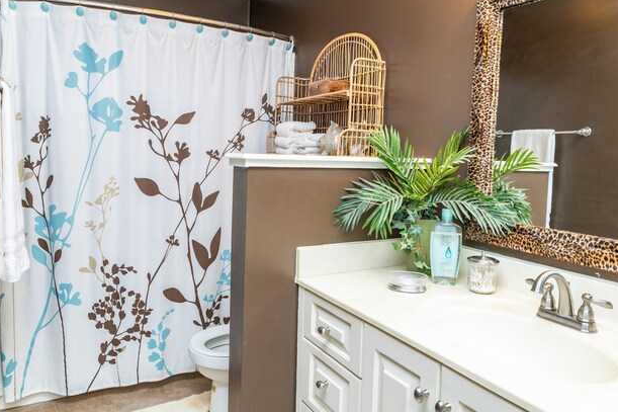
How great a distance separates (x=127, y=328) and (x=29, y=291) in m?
0.49

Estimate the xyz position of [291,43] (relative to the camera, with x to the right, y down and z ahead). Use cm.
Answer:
(-10, -94, 272)

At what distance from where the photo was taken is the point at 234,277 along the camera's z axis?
165 centimetres

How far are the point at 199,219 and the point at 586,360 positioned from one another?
190 cm

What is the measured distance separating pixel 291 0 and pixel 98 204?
159 centimetres

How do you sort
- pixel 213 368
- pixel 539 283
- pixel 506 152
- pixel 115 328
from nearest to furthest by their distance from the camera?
1. pixel 539 283
2. pixel 506 152
3. pixel 213 368
4. pixel 115 328

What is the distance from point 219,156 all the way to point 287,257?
1.08 meters

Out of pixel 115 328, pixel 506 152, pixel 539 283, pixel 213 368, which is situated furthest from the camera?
pixel 115 328

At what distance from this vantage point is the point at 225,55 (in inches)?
99.7

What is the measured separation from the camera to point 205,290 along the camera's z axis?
2581 mm

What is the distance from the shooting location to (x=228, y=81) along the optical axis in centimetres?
254

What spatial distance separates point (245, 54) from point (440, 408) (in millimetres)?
2113

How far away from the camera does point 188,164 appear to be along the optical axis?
8.12 feet

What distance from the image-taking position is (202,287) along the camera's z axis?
2.57 meters

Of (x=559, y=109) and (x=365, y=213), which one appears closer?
(x=559, y=109)

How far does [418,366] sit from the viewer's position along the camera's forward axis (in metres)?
1.10

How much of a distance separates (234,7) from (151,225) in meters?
1.71

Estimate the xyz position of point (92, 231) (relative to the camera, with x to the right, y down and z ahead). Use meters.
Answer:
(-1.07, 0.12, 2.33)

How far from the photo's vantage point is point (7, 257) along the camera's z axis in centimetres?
179

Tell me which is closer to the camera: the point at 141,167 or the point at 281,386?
the point at 281,386

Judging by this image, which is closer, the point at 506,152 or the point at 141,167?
the point at 506,152

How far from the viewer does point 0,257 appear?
180cm

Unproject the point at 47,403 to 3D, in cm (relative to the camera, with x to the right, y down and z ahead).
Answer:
(-130, 98, 235)
